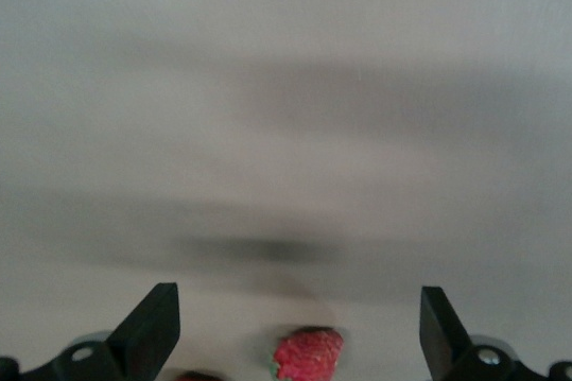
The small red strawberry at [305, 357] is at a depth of 194 mm.
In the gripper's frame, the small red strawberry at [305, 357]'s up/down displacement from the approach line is 45 mm down.
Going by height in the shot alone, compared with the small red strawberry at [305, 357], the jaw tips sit higher.
